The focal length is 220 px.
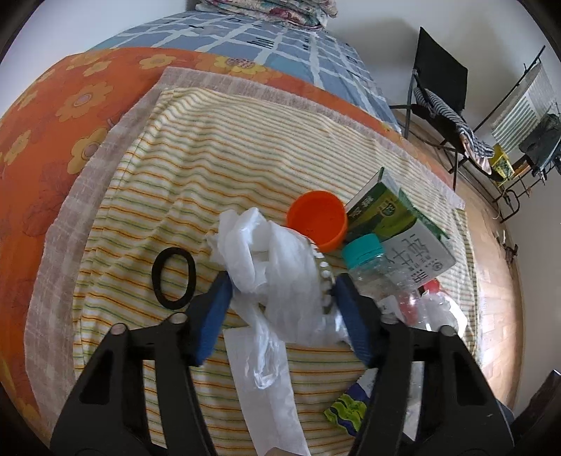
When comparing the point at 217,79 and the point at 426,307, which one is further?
the point at 217,79

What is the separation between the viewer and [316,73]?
18.13 inches

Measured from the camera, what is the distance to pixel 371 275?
0.175m

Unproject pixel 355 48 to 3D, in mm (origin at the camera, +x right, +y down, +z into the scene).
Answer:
(511, -1198, 1075)

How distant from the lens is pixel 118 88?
8.00 inches

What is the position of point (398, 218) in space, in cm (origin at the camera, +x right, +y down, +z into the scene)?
(8.9, -0.2, 14.7)

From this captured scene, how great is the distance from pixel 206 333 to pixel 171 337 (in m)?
0.015

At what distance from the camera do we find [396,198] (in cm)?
14.1

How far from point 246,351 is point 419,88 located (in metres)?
1.289

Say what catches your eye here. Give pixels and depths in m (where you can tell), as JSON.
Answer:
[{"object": "white wall", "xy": [385, 31]}, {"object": "bed", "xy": [245, 147], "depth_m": 0.199}]

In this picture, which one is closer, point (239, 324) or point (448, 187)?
point (239, 324)

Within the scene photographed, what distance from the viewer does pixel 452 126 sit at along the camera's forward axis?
1.933ft

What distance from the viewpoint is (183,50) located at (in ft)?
0.981

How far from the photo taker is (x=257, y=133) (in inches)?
8.44

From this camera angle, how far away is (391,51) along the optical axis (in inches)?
39.88

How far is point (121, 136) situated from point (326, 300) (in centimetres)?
23.2

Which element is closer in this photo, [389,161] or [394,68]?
[389,161]

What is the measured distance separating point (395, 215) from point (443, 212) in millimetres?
253
